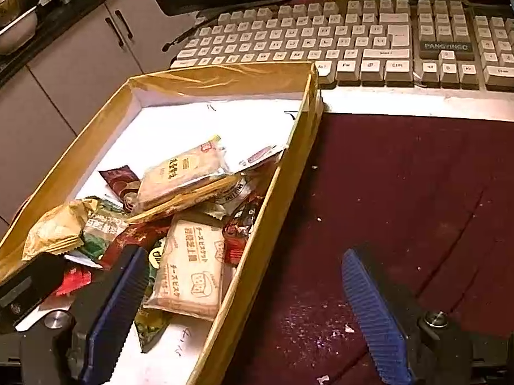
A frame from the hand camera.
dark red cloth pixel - [489, 223]
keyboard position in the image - [348, 44]
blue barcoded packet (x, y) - Blue barcoded packet not found
